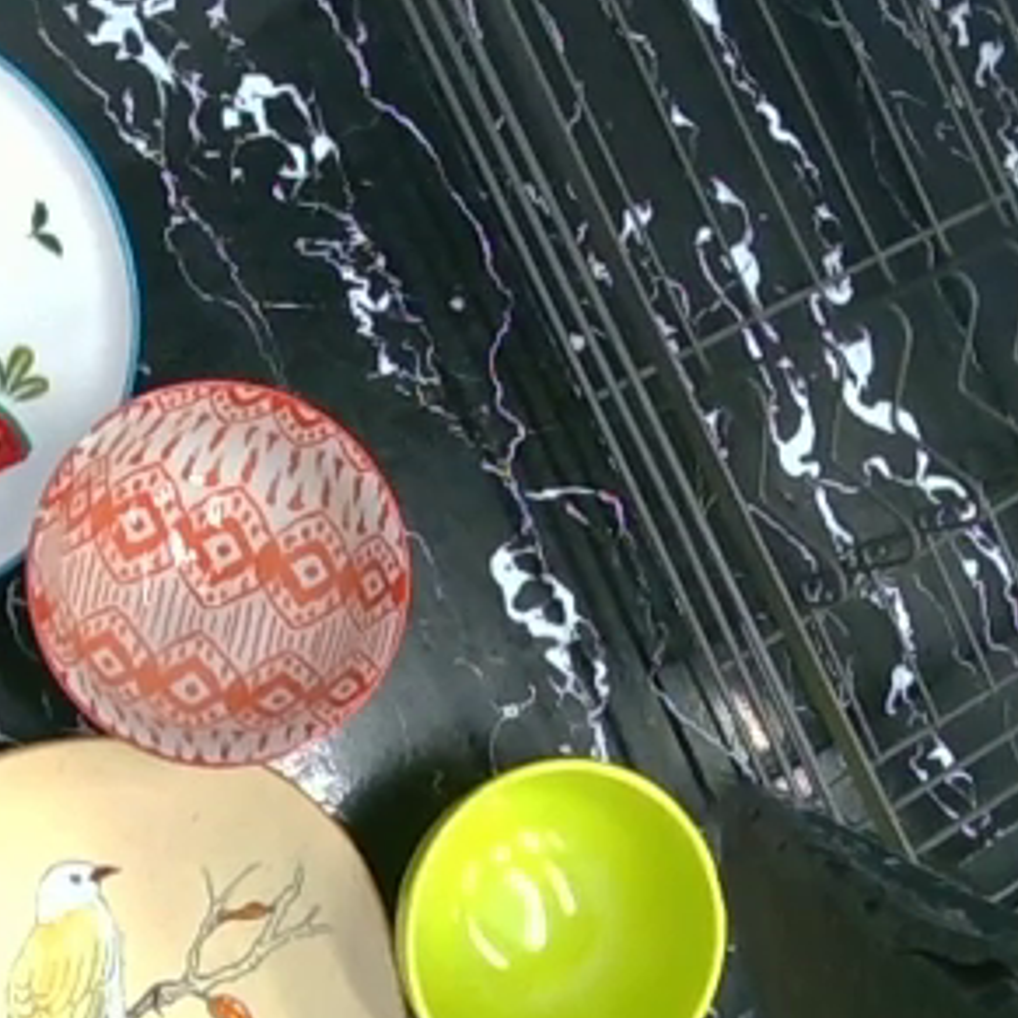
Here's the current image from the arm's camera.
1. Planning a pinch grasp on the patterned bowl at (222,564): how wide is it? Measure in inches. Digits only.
4.5
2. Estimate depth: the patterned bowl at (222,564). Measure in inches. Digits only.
16.9
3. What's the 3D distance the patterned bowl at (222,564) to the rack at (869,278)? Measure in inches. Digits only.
12.0
